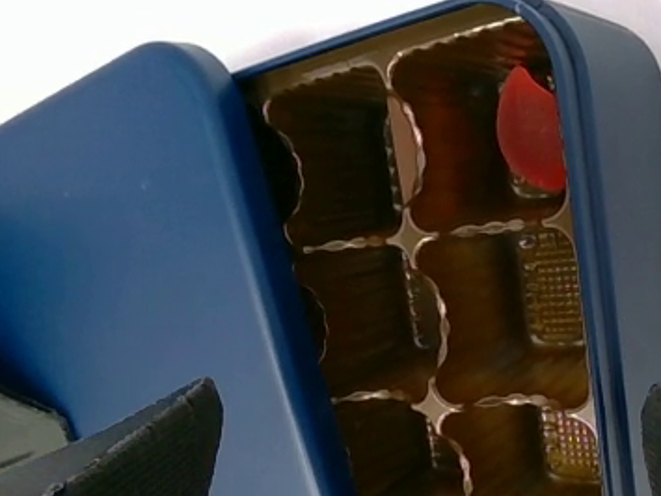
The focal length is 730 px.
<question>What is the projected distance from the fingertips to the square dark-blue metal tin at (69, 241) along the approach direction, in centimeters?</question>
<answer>Along the gripper's pointing direction, the square dark-blue metal tin at (69, 241) lies ahead of the fingertips by 7.1 cm.</answer>
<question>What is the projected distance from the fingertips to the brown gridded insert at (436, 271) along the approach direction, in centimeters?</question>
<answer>Along the gripper's pointing direction, the brown gridded insert at (436, 271) lies ahead of the fingertips by 4.5 cm.</answer>
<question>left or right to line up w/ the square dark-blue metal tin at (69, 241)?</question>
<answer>The side of the gripper that the square dark-blue metal tin at (69, 241) is on is the left.</answer>
